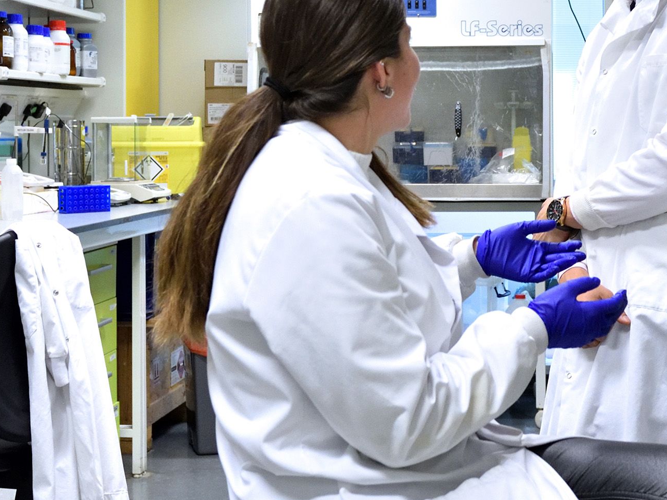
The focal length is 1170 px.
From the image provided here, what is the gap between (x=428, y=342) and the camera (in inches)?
53.5

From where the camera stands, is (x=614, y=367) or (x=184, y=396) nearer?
(x=614, y=367)

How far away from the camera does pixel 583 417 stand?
2.06 metres

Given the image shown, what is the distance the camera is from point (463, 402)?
1.25 m

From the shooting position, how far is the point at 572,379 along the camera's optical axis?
211 centimetres

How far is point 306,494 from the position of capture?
1.25 m

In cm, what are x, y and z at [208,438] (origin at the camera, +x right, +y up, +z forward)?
(-45, -67, 419)

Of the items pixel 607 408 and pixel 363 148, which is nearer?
pixel 363 148

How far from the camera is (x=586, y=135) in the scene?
2.28 metres

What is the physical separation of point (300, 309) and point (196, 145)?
357 cm

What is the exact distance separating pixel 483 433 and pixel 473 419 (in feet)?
0.67

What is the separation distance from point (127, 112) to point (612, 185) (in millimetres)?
3558

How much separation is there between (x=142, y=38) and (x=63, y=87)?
56 centimetres

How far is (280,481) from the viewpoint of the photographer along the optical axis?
1.28 metres

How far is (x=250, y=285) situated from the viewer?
1.22m

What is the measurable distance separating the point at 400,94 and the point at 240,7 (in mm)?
4367

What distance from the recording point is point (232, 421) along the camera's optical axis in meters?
1.29

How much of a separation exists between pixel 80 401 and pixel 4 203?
4.47 feet

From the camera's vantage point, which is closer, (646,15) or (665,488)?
(665,488)

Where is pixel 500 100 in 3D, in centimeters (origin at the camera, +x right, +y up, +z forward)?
(72, 65, 515)

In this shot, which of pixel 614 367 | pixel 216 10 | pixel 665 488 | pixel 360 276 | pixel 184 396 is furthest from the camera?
pixel 216 10

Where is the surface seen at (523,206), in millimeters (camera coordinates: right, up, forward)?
(796, 186, 5031)

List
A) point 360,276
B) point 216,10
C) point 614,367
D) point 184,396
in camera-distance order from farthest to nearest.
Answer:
1. point 216,10
2. point 184,396
3. point 614,367
4. point 360,276
